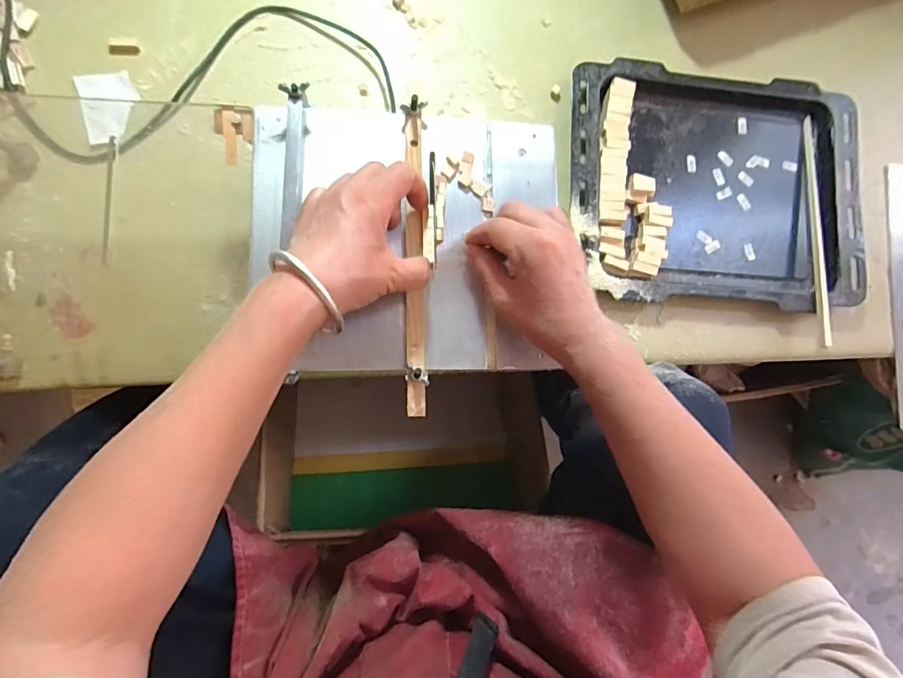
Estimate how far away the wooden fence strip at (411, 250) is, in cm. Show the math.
Endpoints: (413, 95), (417, 418)
Actual span ≈ 27.4 cm
Apparent span = √((417 - 413)² + (418 - 95)²) = 323 px
Focal length ≈ 450 px
Depth = focal length × actual span / apparent span = 450 × 27.4 / 323 = 38.2 cm
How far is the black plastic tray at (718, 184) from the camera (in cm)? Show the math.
Endpoints: (570, 184), (858, 184)
Actual span ≈ 33.5 cm
Apparent span = 858 - 570 = 288 px
Depth = focal length × actual span / apparent span = 450 × 33.5 / 288 = 52.3 cm
